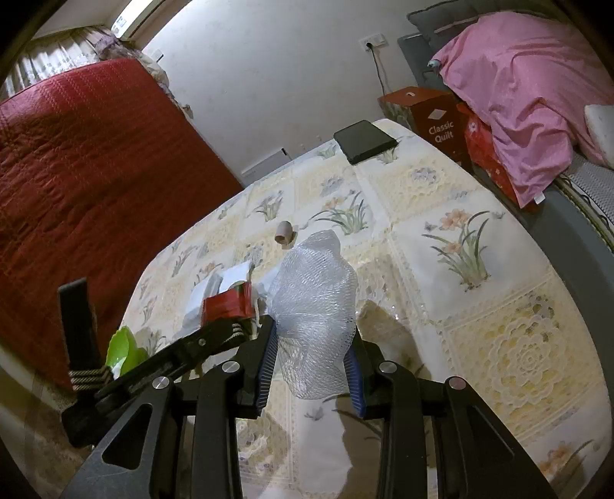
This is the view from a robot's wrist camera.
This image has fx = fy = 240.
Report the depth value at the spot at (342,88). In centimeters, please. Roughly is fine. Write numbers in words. One hundred twenty-six centimetres.
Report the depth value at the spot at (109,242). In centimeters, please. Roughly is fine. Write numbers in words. Sixty-eight centimetres.
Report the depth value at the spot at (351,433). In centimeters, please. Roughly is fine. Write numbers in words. Twelve centimetres.
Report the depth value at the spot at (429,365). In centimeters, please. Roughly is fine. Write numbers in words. Twelve centimetres.
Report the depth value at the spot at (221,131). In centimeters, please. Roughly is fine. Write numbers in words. One hundred fifty centimetres.
